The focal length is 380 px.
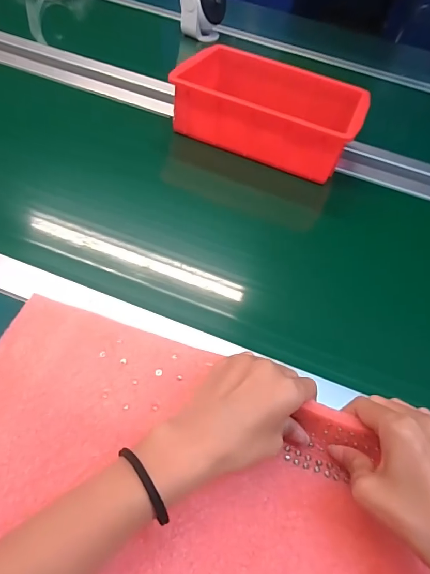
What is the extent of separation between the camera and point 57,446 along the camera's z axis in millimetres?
289

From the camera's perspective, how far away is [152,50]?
44.29 inches

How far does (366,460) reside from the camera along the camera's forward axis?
0.273 meters

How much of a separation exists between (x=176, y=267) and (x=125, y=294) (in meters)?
0.193

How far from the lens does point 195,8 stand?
90.0 cm

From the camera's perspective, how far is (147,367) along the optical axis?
337 mm

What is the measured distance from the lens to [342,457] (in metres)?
0.287

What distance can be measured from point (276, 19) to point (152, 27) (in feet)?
5.092

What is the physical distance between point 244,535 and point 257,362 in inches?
4.79

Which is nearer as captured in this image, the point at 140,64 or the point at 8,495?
the point at 8,495

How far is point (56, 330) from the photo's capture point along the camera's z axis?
0.349m

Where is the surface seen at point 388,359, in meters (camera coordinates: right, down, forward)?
(0.572, 0.237, 1.248)

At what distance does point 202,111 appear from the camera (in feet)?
1.987

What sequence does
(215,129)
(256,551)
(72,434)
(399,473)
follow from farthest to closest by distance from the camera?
(215,129) > (72,434) > (256,551) > (399,473)

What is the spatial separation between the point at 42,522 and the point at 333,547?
0.199 m

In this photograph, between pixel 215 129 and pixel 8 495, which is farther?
pixel 215 129

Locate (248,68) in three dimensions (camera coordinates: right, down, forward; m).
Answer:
(0.063, -0.410, 0.711)

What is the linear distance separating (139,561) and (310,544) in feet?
0.392

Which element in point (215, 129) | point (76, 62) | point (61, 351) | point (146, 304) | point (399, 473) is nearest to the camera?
point (399, 473)

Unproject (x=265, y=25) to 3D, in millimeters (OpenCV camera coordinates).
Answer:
(306, -1586, 2301)

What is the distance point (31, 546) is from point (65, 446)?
9.0 cm

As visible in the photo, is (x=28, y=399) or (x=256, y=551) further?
(x=28, y=399)

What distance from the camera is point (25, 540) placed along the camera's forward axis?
206 mm
